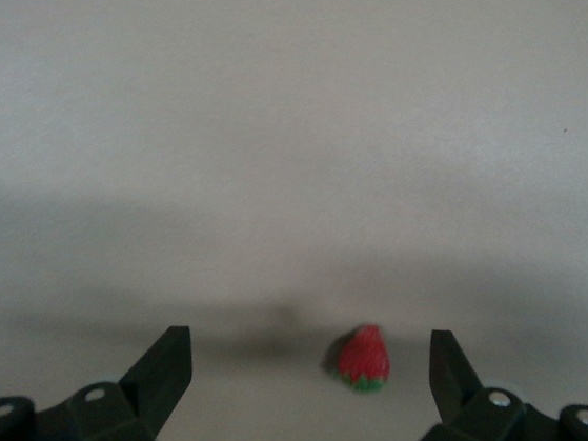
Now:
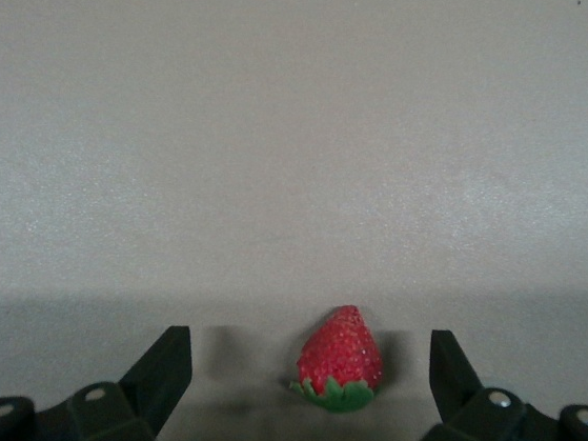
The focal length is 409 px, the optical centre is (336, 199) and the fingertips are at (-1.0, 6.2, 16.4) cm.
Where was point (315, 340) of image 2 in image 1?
[343, 352]
